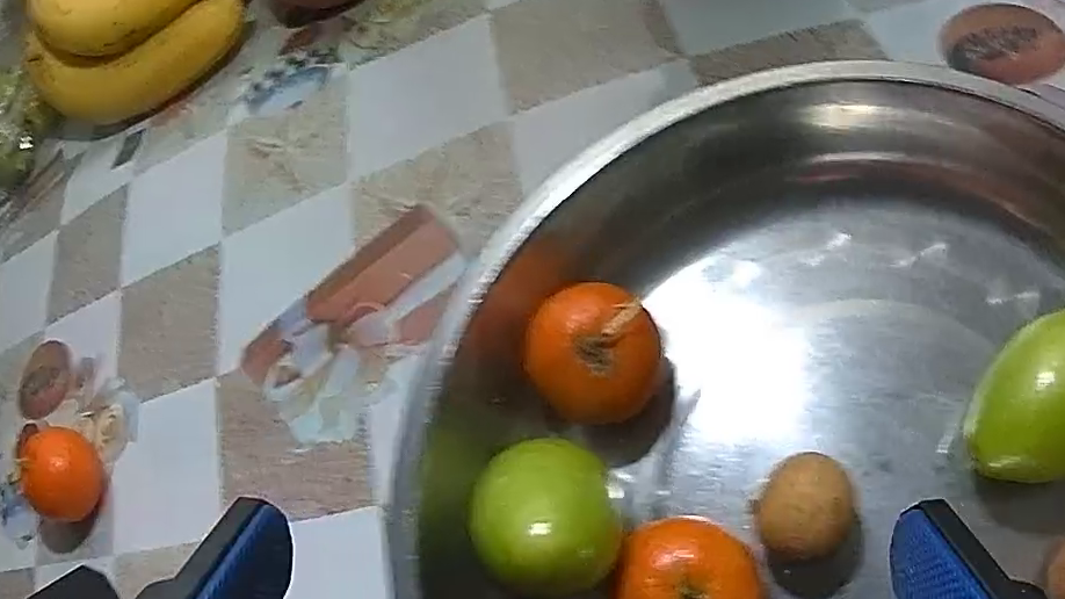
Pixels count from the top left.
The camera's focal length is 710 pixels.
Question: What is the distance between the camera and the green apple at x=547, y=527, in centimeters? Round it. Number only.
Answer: 14

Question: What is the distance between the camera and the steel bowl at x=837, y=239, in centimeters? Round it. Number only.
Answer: 20

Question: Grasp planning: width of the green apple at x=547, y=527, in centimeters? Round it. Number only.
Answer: 3

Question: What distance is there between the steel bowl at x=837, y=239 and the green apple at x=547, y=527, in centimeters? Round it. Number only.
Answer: 12

